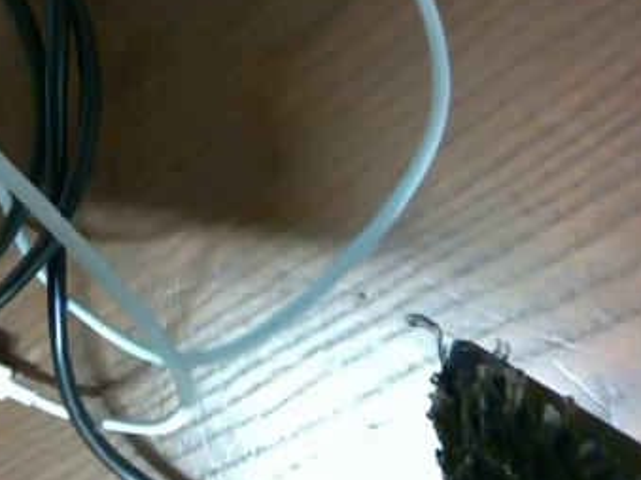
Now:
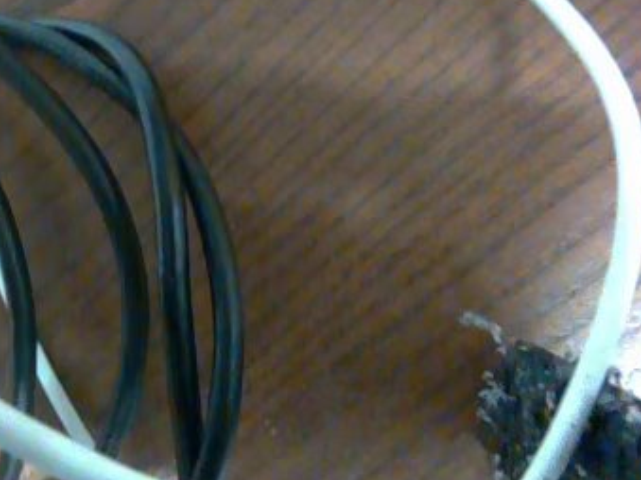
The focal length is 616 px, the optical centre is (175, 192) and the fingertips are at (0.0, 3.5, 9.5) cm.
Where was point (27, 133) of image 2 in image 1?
out of view
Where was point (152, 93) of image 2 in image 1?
out of view
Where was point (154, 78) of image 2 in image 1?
out of view
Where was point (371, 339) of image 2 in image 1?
[195, 150]
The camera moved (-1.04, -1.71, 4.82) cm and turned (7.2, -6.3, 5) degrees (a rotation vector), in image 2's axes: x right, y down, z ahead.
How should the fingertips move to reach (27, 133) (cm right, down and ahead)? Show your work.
In image 1: out of view, so can't triangulate
Estimated depth ≈ 12.0 cm
Right of the camera = (x - centre x) · depth / focal length = (27 - 175) · 12.0 / 616 = -2.9 cm
Down from the camera = (y - centre y) · depth / focal length = (133 - 192) · 12.0 / 616 = -1.1 cm
Offset = (right, down, depth) - fingertips = (-2.9, -1.1, 12.0) - (0.0, 3.5, 9.5) = (-2.9, -4.6, 2.5) cm
Between the fingers? no
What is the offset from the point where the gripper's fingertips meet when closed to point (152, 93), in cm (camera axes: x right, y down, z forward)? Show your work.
In image 1: out of view, so can't triangulate
Estimated depth ≈ 10.2 cm
Right of the camera = (x - centre x) · depth / focal length = (152 - 175) · 10.2 / 616 = -0.4 cm
Down from the camera = (y - centre y) · depth / focal length = (93 - 192) · 10.2 / 616 = -1.6 cm
Offset = (right, down, depth) - fingertips = (-0.4, -1.6, 10.2) - (0.0, 3.5, 9.5) = (-0.4, -5.1, 0.7) cm
Between the fingers? no
